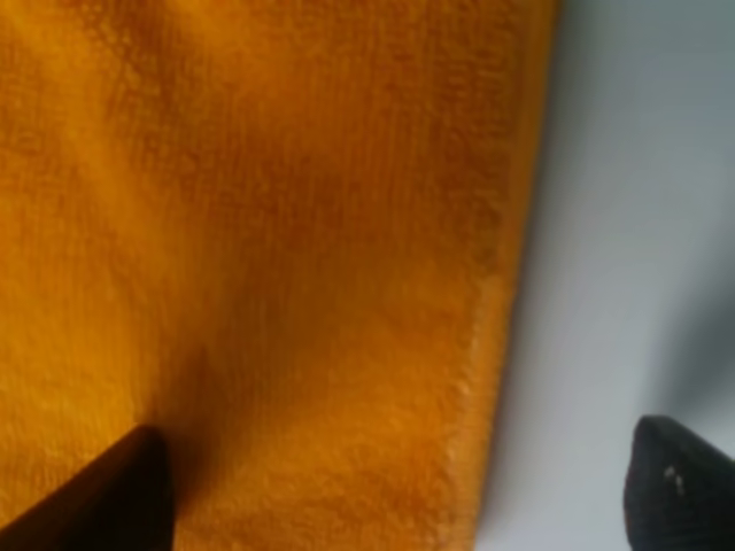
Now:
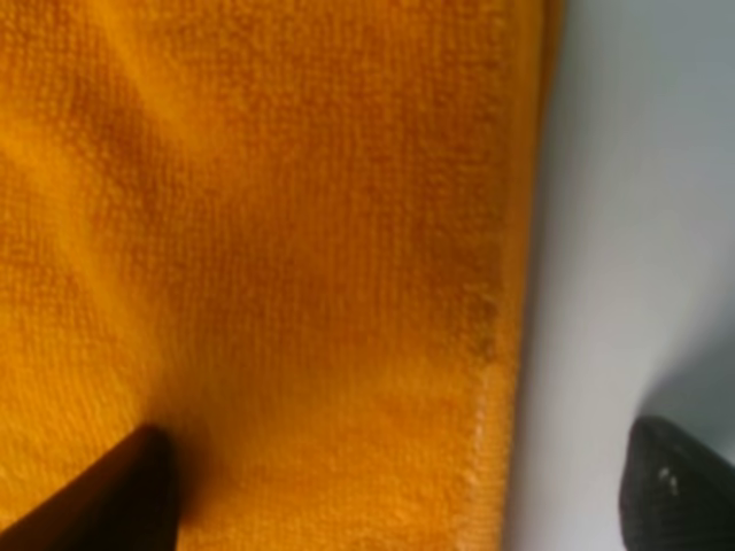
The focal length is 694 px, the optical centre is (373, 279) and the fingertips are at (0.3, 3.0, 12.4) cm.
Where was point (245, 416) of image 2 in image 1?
[250, 323]
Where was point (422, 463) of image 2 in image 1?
[418, 374]
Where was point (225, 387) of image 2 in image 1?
[231, 289]
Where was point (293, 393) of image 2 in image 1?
[301, 295]
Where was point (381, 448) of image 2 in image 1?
[380, 360]
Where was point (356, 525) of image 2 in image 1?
[351, 431]
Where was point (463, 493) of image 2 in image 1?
[456, 402]
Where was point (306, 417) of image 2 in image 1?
[309, 325]
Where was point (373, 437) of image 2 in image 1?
[373, 349]
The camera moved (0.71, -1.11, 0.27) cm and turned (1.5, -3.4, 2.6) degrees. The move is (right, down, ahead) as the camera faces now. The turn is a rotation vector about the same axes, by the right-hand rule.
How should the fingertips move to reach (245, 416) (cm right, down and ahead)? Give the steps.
Match in image 1: (250, 323)
Lens distortion: small
Without the rotation = (250, 323) rotated by (-1.5, 3.4, -2.6) degrees = (294, 345)
Parallax in y = 345 - 416 = -71 px
Pixels from centre = 345 - 279 = 66 px
Depth = (focal length * move down - pixels from centre * move ahead) / parallax = (694 * (-1.11) - 66 * 0.27) / (-71) = (-770.34 - 17.82) / (-71) = -788.16 / (-71) = 11.1 cm
Right of the camera = (x - centre x) * depth / focal length = (245 - 373) * 11.1 / 694 = -2.0 cm
Down from the camera = (y - centre y) * depth / focal length = (416 - 279) * 11.1 / 694 = 2.2 cm
From the fingertips = (right, down, depth) - fingertips = (-2.0, 2.2, 11.1) - (0.3, 3.0, 12.4) = (-2.3, -0.8, -1.3) cm
Would the fingertips close on that exact spot? maybe
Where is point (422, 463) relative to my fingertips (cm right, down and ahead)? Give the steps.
Match in image 1: (418, 374)
Lens distortion: small
Without the rotation = (418, 374) rotated by (-1.5, 3.4, -2.6) degrees = (465, 390)
Parallax in y = 390 - 463 = -73 px
Pixels from centre = 390 - 279 = 111 px
Depth = (focal length * move down - pixels from centre * move ahead) / parallax = (694 * (-1.11) - 111 * 0.27) / (-73) = (-770.34 - 29.97) / (-73) = -800.31 / (-73) = 11.0 cm
Right of the camera = (x - centre x) * depth / focal length = (422 - 373) * 11.0 / 694 = 0.8 cm
Down from the camera = (y - centre y) * depth / focal length = (463 - 279) * 11.0 / 694 = 2.9 cm
From the fingertips = (right, down, depth) - fingertips = (0.8, 2.9, 11.0) - (0.3, 3.0, 12.4) = (0.5, -0.1, -1.4) cm
Would the fingertips close on that exact spot? yes
